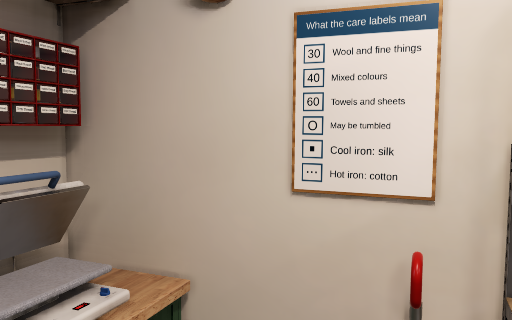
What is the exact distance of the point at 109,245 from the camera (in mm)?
1753

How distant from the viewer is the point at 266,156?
1477 millimetres

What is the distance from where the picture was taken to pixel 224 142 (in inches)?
60.30

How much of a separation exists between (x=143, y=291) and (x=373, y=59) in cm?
106.8

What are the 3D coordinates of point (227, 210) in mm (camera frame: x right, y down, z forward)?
(-101, 180, 1546)

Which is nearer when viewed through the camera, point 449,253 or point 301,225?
point 449,253

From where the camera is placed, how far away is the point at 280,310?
58.95 inches

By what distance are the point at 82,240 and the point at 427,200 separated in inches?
53.06

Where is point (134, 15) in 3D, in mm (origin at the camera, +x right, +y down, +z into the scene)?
(-456, -543, 1633)

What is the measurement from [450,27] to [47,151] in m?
1.498

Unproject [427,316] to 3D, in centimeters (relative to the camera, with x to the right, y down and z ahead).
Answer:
(52.1, 47.5, 132.0)

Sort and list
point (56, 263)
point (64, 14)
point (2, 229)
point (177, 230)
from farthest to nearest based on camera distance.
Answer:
point (64, 14)
point (177, 230)
point (56, 263)
point (2, 229)

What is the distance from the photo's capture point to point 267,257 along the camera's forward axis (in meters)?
1.501

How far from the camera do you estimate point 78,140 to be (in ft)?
5.820

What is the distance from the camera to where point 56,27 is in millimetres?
1735

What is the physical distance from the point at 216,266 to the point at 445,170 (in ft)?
2.758

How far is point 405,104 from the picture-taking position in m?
1.289

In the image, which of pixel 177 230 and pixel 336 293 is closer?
pixel 336 293

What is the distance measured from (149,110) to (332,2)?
2.500 ft

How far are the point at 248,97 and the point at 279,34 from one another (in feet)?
0.758

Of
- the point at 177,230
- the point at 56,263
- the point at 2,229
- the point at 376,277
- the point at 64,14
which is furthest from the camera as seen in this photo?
the point at 64,14

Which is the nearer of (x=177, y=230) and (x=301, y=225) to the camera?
(x=301, y=225)

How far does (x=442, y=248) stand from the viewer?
129.1cm
